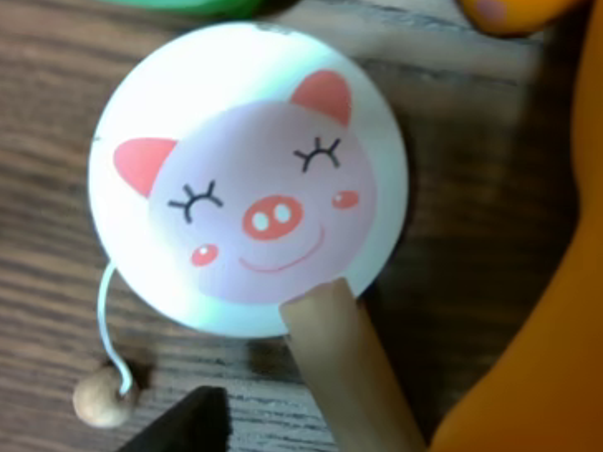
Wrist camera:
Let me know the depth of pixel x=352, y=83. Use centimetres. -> Roughly 8 centimetres from the viewpoint.
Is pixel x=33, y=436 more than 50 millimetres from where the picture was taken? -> yep
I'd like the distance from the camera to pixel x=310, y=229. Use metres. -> 0.08 metres from the camera.
